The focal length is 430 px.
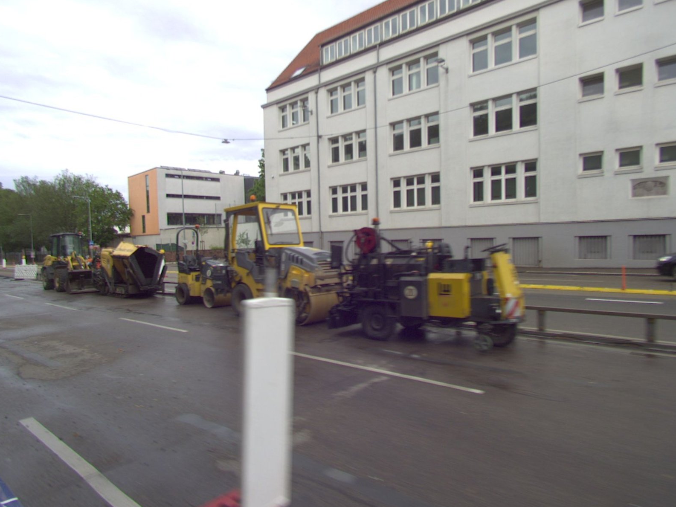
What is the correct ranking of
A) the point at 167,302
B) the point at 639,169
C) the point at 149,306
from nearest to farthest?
the point at 149,306, the point at 167,302, the point at 639,169

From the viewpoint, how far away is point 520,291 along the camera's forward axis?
21.2 ft

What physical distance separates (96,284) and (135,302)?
15.4 feet

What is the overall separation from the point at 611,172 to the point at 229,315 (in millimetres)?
20353

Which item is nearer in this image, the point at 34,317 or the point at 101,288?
the point at 34,317

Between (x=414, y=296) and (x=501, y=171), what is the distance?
67.9ft

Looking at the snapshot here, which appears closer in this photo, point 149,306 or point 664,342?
point 664,342

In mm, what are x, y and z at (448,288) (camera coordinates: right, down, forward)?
(1683, 533, 6685)

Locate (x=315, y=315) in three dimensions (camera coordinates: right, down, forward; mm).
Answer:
(-466, 1245, 8774)

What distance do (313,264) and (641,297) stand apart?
807cm

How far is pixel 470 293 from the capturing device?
673 centimetres

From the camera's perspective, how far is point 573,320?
8.72 m

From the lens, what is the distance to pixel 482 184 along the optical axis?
27.6 meters

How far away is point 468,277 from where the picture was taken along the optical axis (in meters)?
6.64

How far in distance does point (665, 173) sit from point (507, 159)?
7.10 m

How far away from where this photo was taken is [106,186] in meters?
69.4

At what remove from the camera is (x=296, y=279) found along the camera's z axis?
875cm

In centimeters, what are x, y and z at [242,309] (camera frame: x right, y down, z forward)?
(-230, 130, 1012)

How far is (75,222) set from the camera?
252 ft

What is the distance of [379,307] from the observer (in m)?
7.26

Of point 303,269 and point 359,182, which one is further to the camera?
point 359,182

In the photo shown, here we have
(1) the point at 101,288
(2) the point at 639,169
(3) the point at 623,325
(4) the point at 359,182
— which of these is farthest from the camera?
(4) the point at 359,182

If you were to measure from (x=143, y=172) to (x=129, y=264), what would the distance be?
60.4 meters
